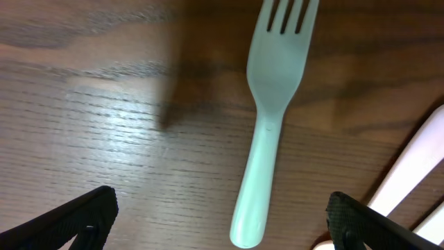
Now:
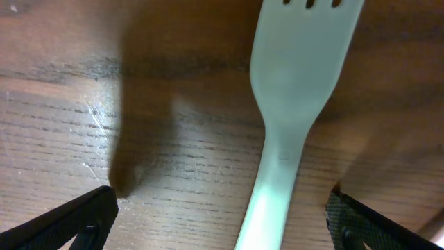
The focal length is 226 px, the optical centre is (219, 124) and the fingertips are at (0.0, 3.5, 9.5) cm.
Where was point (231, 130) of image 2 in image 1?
[232, 114]
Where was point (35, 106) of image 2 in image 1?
[94, 97]
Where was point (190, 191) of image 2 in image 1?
[201, 162]
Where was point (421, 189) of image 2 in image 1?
[365, 157]
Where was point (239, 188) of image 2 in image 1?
[238, 159]
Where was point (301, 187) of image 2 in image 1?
[283, 157]
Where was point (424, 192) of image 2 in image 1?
[367, 159]
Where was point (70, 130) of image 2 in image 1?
[118, 114]
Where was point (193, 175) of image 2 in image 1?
[204, 149]
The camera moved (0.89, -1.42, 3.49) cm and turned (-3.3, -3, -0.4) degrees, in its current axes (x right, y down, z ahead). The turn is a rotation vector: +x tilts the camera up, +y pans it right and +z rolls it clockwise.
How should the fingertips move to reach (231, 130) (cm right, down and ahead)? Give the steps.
Same point in image 1: (232, 114)
Lens distortion: small
With the camera's turn undone = (232, 114) rotated by (3.3, 3, 0.4) degrees = (244, 101)
Shift in y = 101 - 130 = -29 px
Pixels from centre = 101 - 124 = -23 px
Depth = (focal length × move down - pixels from centre × move ahead) / shift = (226 × (-1.42) - (-23) × 3.49) / (-29) = (-320.92 - (-80.27)) / (-29) = -240.65 / (-29) = 8.3 cm
Right of the camera = (x - centre x) × depth / focal length = (231 - 219) × 8.3 / 226 = 0.4 cm
Down from the camera = (y - centre y) × depth / focal length = (130 - 124) × 8.3 / 226 = 0.2 cm
Offset = (right, down, depth) - fingertips = (0.4, 0.2, 8.3) - (0.0, 3.5, 9.5) = (0.4, -3.3, -1.2) cm
Would the fingertips close on that exact spot? no
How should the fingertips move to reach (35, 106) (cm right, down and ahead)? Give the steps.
Same point in image 1: (94, 97)
Lens distortion: small
With the camera's turn undone = (94, 97) rotated by (3.3, 3, 0.4) degrees = (108, 84)
Shift in x = 108 - 35 = 73 px
Pixels from centre = 108 - 219 = -111 px
Depth = (focal length × move right - pixels from centre × move ahead) / shift = (226 × 0.89 - (-111) × 3.49) / 73 = (201.14 - (-387.39)) / 73 = 588.53 / 73 = 8.1 cm
Right of the camera ≈ -6.7 cm
Down from the camera ≈ -0.6 cm
Offset = (right, down, depth) - fingertips = (-6.7, -0.6, 8.1) - (0.0, 3.5, 9.5) = (-6.7, -4.1, -1.4) cm
Would the fingertips close on that exact spot? no
